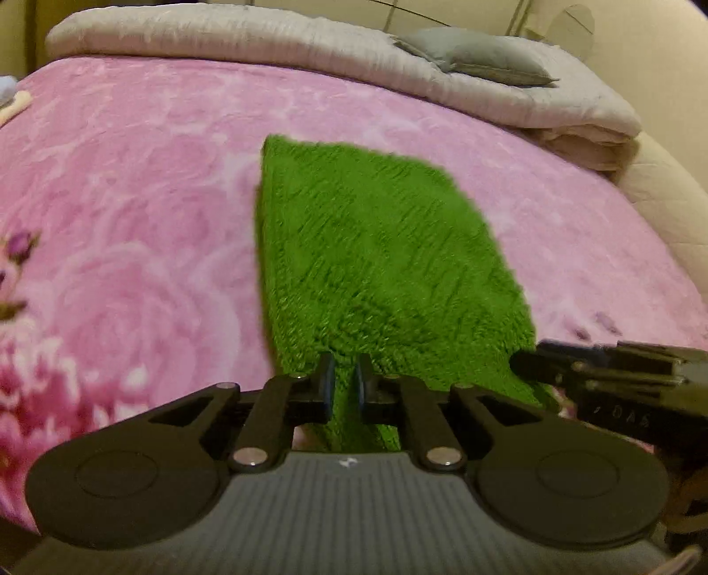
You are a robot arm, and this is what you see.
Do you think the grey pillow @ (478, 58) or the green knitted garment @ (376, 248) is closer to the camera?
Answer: the green knitted garment
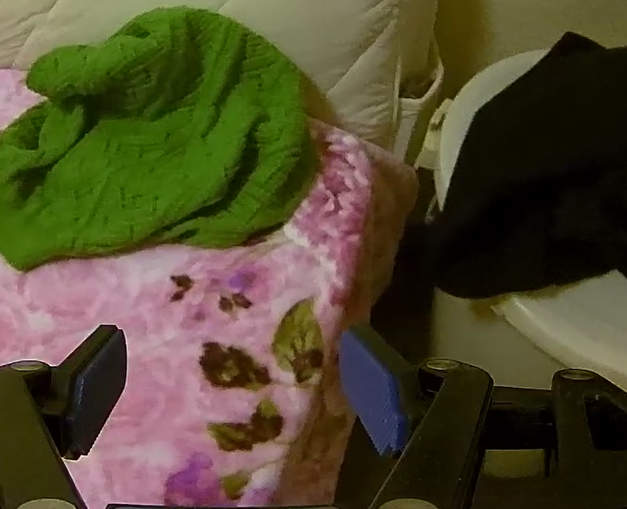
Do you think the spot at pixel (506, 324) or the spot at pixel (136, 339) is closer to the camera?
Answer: the spot at pixel (136, 339)
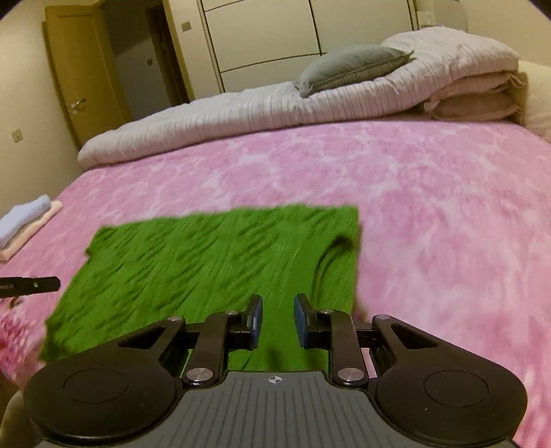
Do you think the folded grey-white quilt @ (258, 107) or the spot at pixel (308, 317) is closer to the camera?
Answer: the spot at pixel (308, 317)
